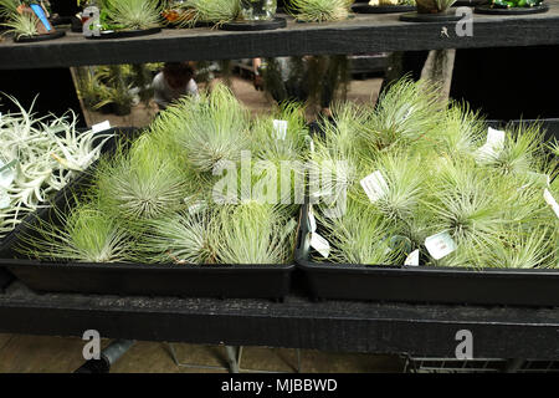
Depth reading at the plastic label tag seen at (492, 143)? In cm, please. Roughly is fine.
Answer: Approx. 79 cm.
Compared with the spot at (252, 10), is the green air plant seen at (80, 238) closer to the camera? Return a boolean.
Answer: True
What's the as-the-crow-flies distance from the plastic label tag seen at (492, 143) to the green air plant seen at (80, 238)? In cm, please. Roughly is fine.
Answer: Approx. 61 cm.
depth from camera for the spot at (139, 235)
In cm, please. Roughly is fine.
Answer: Approx. 71 cm.
